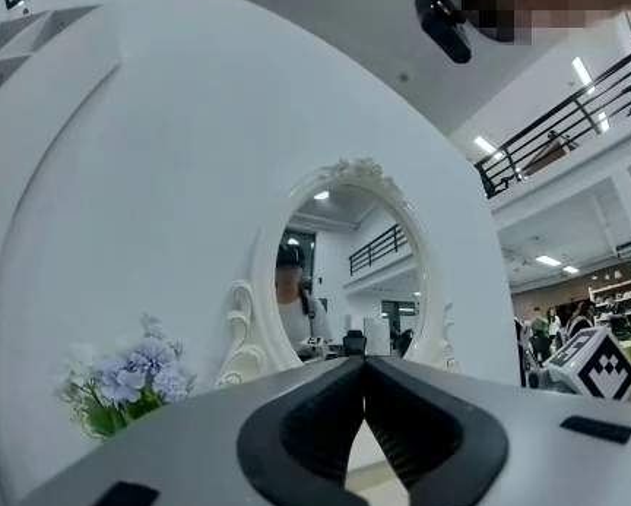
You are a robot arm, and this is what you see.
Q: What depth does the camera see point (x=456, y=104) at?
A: 129.4 inches.
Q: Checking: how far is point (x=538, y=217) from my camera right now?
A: 80.8 inches.
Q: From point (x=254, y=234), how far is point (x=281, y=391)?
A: 18.6 inches.
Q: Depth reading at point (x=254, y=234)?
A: 20.5 inches.
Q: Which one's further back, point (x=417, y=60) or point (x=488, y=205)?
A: Point (x=417, y=60).
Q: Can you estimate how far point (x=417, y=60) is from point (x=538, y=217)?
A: 133.8 inches.
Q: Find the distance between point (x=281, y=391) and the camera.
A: 3.0 inches.
